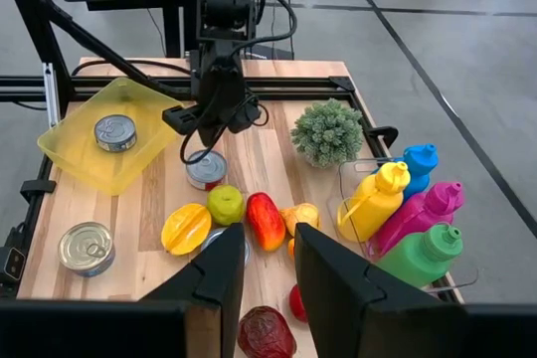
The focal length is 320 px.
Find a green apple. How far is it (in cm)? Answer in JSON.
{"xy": [226, 207], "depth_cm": 58.4}
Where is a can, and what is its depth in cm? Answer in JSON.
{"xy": [87, 248], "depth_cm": 53.4}
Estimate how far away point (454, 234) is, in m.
0.434
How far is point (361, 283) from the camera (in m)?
0.064
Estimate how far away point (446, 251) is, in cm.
43.5
